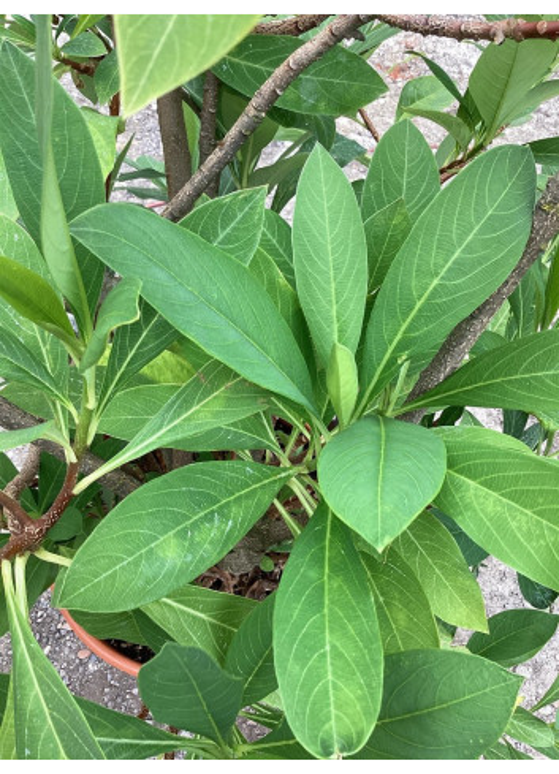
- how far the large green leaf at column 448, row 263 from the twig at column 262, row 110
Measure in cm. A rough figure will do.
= 14
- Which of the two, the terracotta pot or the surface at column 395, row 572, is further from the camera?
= terracotta pot
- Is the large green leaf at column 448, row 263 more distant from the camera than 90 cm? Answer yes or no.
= no
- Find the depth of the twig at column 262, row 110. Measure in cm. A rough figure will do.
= 65
